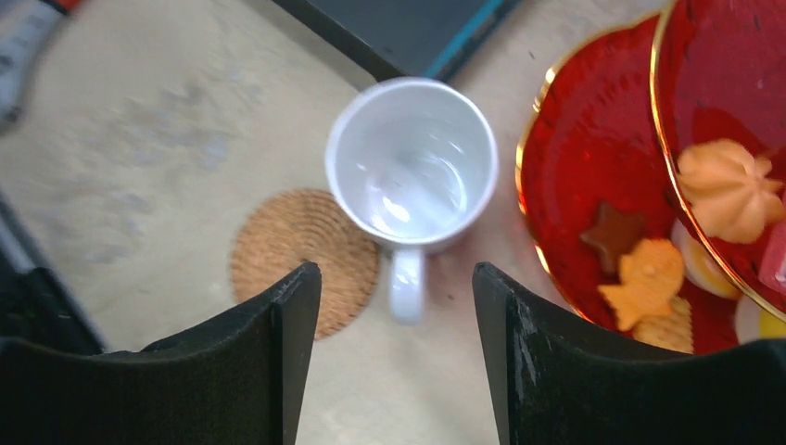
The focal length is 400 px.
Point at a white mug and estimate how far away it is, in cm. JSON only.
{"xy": [394, 120], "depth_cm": 22.9}
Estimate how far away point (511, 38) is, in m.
0.308
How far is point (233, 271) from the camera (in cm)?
29.2
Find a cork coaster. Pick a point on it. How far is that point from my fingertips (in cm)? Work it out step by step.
Where the fingertips would meet: at (396, 270), depth ~ 15.0 cm
Cork coaster: at (298, 229), depth ~ 29.0 cm
Forward = object depth - fingertip depth = 29.0 - 15.0 = 14.0 cm
Right of the fingertips ~ -7.2 cm
Down from the fingertips ~ -1.5 cm
Total distance = sqrt(forward**2 + right**2 + down**2) = sqrt(14.0**2 + (-7.2)**2 + (-1.5)**2) = 15.8 cm
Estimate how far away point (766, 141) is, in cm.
15.9
